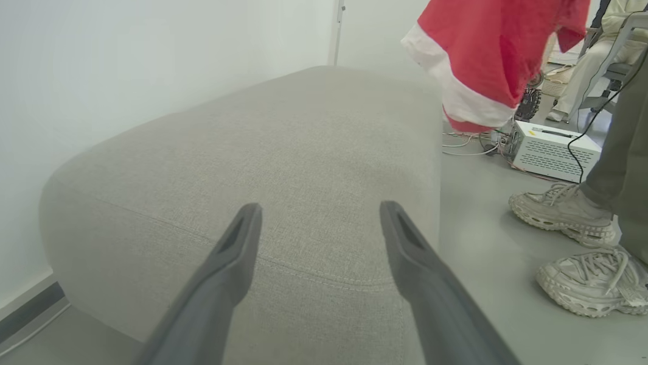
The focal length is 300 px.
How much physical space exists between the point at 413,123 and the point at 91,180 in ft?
1.85

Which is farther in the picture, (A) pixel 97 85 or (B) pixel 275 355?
(A) pixel 97 85

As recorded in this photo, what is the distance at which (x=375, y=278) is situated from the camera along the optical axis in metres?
0.29

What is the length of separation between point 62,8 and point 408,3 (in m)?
1.28

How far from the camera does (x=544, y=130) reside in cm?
122.9

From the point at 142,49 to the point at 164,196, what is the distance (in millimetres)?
454

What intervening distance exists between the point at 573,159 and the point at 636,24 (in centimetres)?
97.5

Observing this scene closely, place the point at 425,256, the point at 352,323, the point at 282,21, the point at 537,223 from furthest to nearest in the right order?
the point at 282,21
the point at 537,223
the point at 352,323
the point at 425,256

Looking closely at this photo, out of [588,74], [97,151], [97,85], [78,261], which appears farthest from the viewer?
[588,74]

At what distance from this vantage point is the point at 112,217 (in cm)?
35.1

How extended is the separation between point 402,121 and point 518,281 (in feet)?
1.70

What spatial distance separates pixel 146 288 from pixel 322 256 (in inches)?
8.82

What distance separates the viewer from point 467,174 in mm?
1207

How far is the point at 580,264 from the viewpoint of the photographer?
66.3 centimetres

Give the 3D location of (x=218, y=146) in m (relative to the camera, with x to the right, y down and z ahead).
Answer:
(-0.155, -0.053, 0.437)

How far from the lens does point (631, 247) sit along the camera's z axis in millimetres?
596

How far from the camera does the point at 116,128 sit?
0.63m

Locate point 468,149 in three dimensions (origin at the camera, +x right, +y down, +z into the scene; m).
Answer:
(0.712, -0.162, 1.434)

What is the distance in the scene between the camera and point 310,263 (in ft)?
0.97

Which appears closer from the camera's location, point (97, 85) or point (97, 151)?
point (97, 151)

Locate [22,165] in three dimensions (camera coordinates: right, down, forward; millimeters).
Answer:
(-519, -30, 488)

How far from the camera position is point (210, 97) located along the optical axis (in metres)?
0.86
